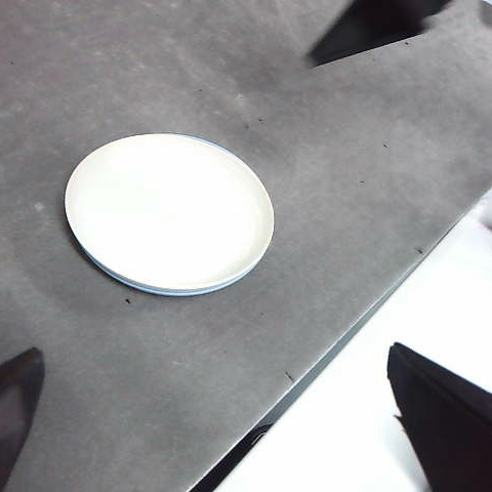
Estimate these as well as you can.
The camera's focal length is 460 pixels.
For the white plate, is its width over 40 cm? -> nope
Estimate how far from the lens the white plate is. (in centimetres) Just the number. -> 48.0
